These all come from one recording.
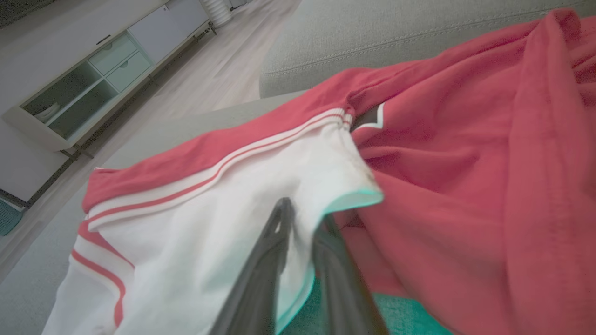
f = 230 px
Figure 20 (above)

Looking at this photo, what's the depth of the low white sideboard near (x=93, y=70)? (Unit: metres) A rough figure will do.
1.64 meters
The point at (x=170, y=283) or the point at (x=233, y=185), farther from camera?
The point at (x=233, y=185)
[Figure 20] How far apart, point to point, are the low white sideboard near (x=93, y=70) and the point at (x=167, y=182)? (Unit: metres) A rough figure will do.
2.25 meters
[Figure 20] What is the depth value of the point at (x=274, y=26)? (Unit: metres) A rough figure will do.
1.88 meters
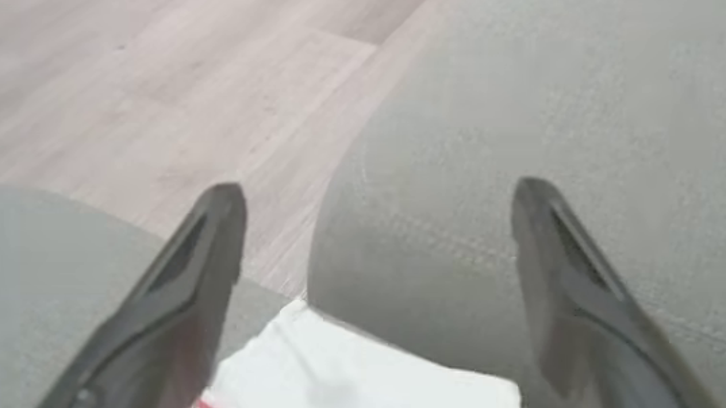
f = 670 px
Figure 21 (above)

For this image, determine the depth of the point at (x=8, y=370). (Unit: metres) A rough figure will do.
0.33 meters
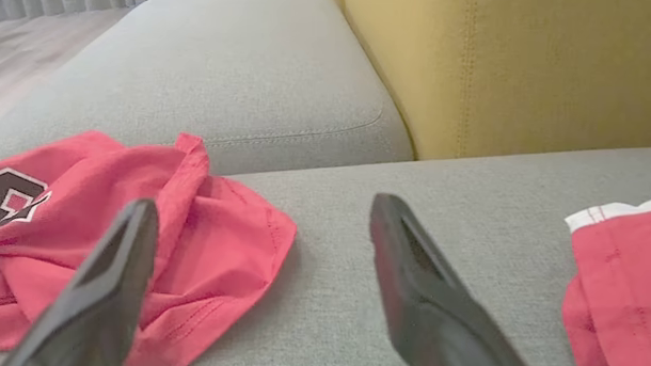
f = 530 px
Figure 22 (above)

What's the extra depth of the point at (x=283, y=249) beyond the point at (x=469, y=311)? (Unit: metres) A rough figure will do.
0.20 meters
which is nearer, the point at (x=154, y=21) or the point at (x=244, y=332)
The point at (x=244, y=332)
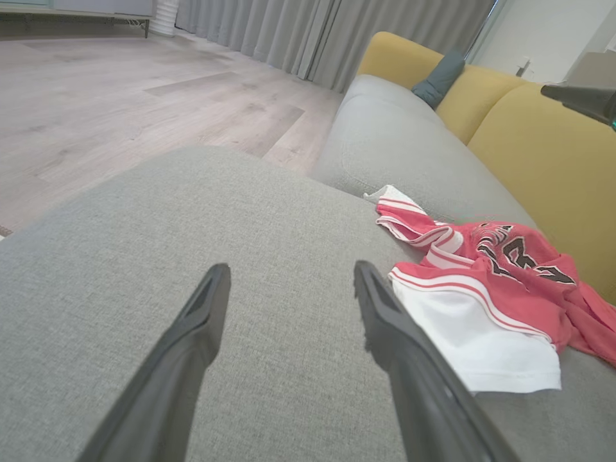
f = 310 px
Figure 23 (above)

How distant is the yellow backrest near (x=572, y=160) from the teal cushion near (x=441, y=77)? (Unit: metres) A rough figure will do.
1.63 meters
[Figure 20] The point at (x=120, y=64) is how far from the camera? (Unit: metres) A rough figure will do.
1.77 meters
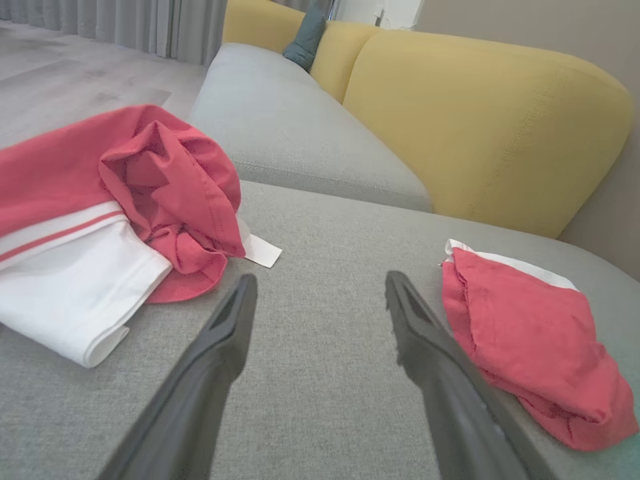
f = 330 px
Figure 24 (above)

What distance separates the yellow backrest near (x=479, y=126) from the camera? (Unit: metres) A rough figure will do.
0.71 meters
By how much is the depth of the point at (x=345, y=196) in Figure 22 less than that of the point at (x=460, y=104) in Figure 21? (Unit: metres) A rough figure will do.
0.11 meters
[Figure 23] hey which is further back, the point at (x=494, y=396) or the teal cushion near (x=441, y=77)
The teal cushion near (x=441, y=77)
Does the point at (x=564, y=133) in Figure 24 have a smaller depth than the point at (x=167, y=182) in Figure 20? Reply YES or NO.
NO
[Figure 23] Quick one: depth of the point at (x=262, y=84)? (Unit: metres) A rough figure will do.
2.60 meters
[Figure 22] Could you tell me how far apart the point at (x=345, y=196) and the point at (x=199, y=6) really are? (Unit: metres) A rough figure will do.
0.88 meters
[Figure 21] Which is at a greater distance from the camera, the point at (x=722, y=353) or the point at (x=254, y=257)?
The point at (x=254, y=257)
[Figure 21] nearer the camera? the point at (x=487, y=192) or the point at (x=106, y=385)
The point at (x=106, y=385)
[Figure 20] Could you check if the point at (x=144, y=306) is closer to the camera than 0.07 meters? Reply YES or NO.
NO
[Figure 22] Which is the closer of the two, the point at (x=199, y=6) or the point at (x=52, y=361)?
The point at (x=52, y=361)
